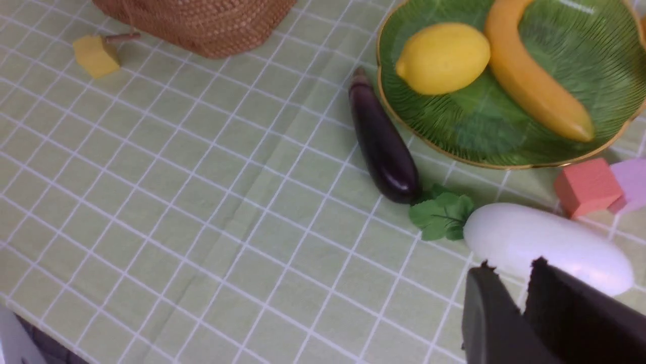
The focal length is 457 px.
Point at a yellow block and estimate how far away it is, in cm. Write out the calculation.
Position in the image: (96, 56)
Edges: (78, 63), (115, 47)
Apparent size = sqrt((115 - 78)^2 + (63 - 47)^2) = 40 px
Actual size: about 4.6 cm
Distance from the camera = focal length * actual size / apparent size = 457 * 4.6 / 40 = 52.6 cm
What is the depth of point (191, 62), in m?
0.547
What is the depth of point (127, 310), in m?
0.438
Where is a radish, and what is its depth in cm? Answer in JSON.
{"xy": [545, 248], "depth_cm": 35.2}
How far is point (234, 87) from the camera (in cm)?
52.2
